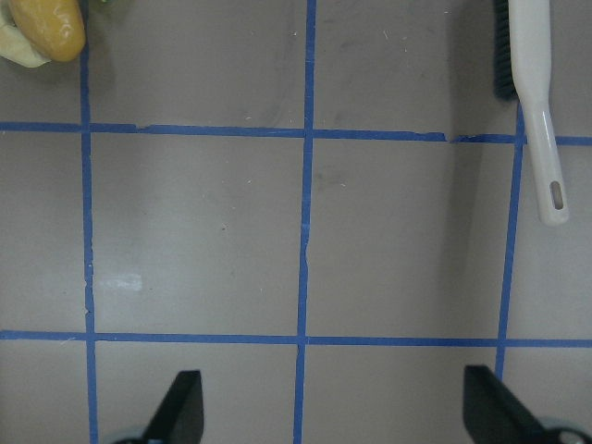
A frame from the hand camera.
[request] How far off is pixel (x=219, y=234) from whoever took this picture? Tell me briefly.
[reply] Estimated at 48.6 cm.
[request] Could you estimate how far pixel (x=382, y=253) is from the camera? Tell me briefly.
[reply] Around 49.3 cm.
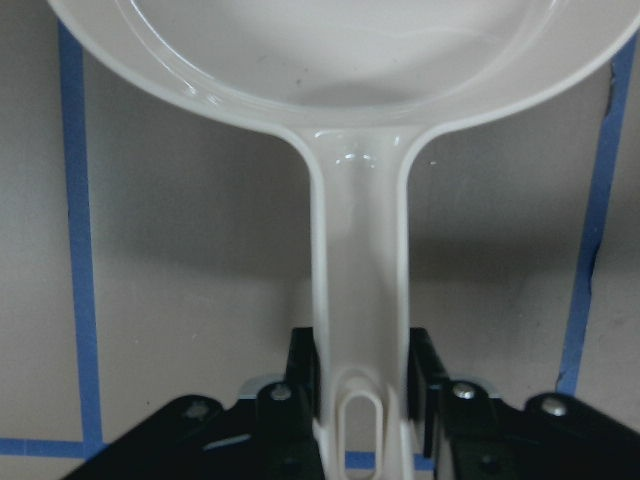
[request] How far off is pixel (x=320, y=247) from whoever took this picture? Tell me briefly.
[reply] Estimated at 15.0 cm.
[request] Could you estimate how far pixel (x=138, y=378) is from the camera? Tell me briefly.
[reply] Around 23.0 cm.
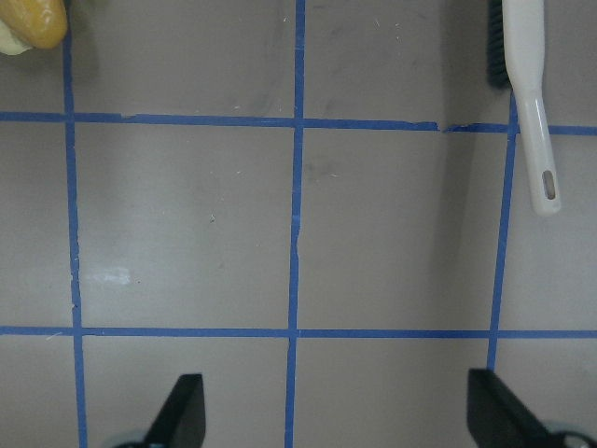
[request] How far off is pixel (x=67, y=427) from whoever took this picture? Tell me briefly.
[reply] Estimated at 50.7 cm.
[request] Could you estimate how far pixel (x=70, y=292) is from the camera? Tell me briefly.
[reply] Around 48.4 cm.
